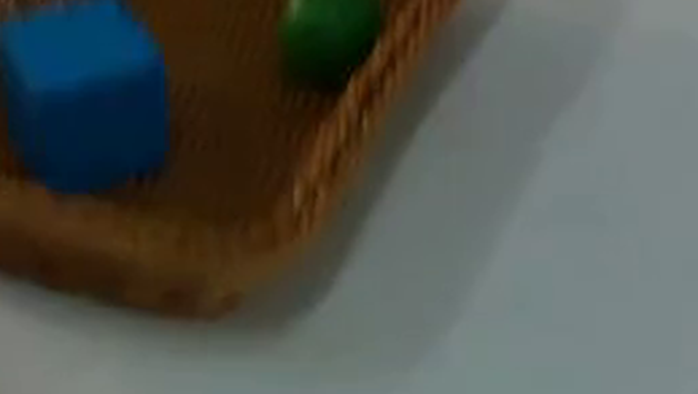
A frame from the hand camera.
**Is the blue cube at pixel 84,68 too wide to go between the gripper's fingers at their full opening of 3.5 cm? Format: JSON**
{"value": true}

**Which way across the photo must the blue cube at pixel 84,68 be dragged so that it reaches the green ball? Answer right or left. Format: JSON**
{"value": "right"}

